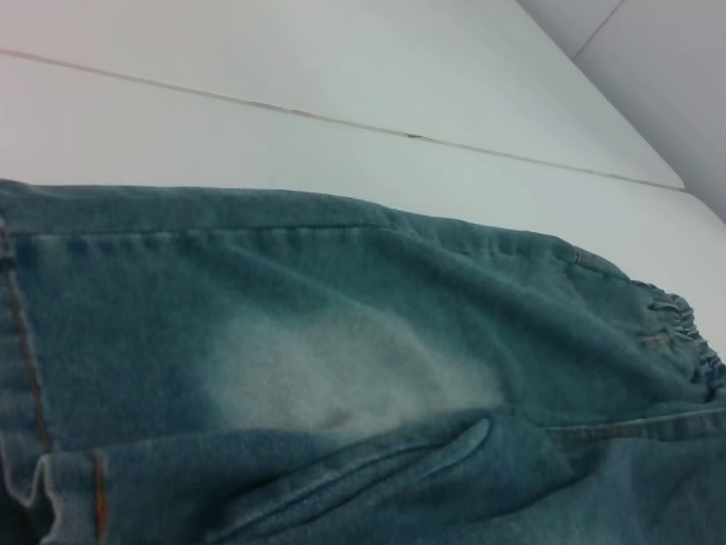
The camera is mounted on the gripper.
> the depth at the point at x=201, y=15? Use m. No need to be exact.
around 0.54 metres
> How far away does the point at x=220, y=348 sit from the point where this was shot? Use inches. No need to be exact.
around 13 inches
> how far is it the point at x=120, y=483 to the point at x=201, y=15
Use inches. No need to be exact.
around 15 inches
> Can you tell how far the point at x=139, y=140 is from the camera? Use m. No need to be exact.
around 0.41 metres
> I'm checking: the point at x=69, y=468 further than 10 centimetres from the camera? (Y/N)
Y
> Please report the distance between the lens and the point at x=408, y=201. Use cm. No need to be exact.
around 53 centimetres
